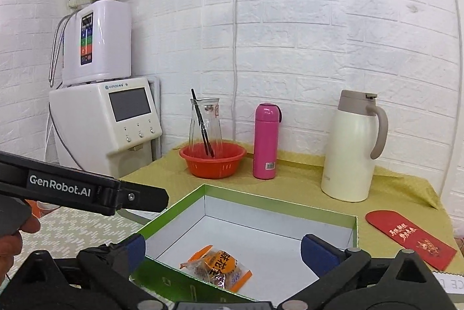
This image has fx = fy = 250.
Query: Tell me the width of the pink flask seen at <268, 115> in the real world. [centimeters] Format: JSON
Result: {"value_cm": 6.1}
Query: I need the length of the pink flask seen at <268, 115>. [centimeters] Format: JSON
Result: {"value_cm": 19.9}
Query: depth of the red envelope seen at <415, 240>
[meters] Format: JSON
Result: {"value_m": 0.365}
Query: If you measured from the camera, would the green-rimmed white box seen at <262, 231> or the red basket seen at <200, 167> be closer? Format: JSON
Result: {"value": "green-rimmed white box"}
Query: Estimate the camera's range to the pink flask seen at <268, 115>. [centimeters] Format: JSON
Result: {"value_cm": 60.2}
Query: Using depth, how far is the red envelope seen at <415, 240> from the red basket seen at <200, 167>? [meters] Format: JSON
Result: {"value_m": 0.533}
